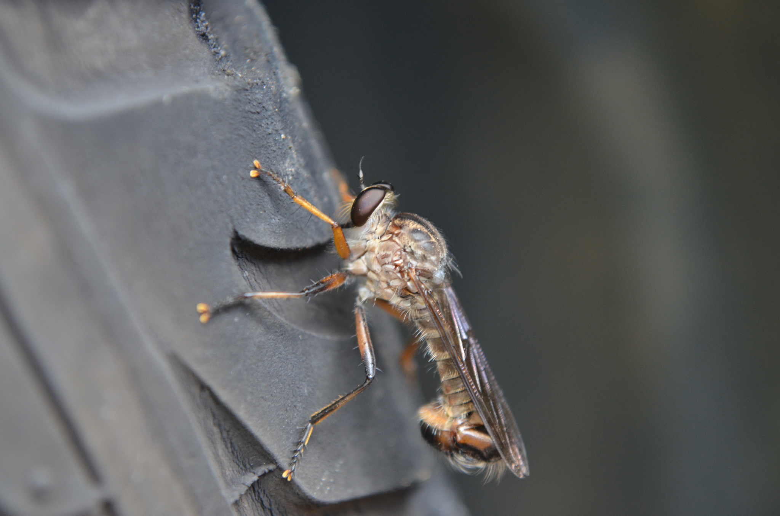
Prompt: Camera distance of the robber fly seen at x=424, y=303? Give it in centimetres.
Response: 3.4 centimetres

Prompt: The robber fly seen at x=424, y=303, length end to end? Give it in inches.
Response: 0.8 inches

